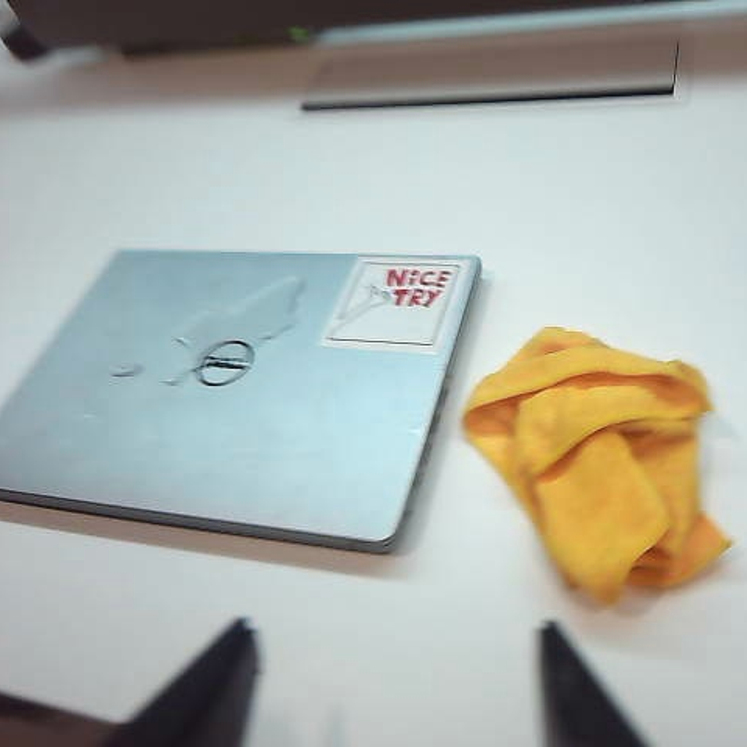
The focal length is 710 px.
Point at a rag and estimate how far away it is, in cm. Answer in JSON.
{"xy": [604, 461], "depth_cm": 37.6}
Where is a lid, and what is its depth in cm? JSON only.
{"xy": [193, 422], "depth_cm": 46.7}
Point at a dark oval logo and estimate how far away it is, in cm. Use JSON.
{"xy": [226, 363], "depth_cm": 49.5}
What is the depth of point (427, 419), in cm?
43.2
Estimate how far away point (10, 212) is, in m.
0.717
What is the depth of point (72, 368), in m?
0.523
